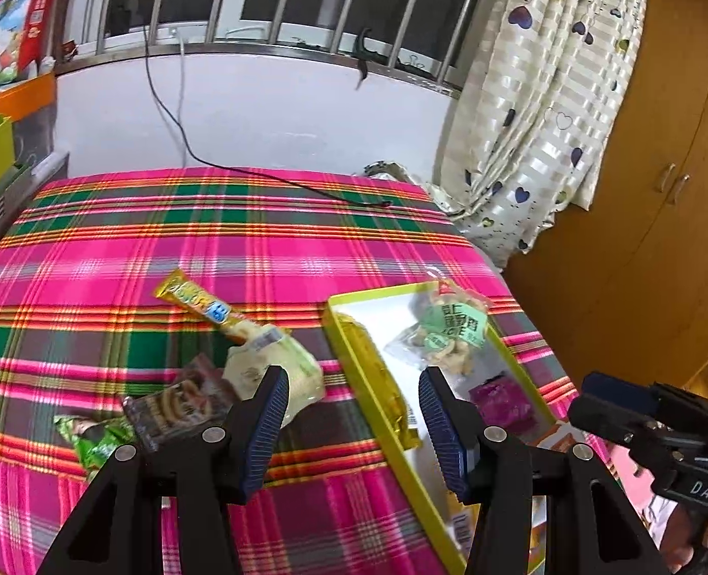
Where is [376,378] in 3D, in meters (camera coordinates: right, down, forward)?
(0.017, 0.069, 0.230)

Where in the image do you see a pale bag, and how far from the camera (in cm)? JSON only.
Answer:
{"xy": [300, 370], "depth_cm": 22.5}

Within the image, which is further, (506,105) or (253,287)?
(506,105)

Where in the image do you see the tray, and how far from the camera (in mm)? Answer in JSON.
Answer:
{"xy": [394, 448], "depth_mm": 191}

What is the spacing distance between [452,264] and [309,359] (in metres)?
0.278

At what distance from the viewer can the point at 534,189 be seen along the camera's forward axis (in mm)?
776

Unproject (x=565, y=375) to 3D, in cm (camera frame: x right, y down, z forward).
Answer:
(27.0, 11.1, 32.0)

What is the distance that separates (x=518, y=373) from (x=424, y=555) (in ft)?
0.615

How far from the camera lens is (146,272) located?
274 millimetres

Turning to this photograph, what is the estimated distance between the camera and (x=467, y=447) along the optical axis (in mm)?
71

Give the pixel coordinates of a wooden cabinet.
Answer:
(658, 182)

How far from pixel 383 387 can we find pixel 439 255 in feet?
0.870

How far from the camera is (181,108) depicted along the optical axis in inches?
21.15

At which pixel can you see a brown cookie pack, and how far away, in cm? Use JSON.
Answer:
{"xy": [181, 405], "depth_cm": 17.9}

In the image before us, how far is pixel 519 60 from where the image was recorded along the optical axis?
1.719 feet

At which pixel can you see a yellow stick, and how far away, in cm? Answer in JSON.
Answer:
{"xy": [201, 304], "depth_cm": 24.1}

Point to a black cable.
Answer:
(302, 186)

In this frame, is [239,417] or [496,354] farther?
[496,354]

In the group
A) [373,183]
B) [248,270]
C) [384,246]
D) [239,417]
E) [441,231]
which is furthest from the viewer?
[373,183]

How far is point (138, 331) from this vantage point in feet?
0.739

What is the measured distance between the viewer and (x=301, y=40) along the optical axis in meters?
0.547

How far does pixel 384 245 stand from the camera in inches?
16.47

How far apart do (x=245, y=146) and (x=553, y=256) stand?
3.251ft
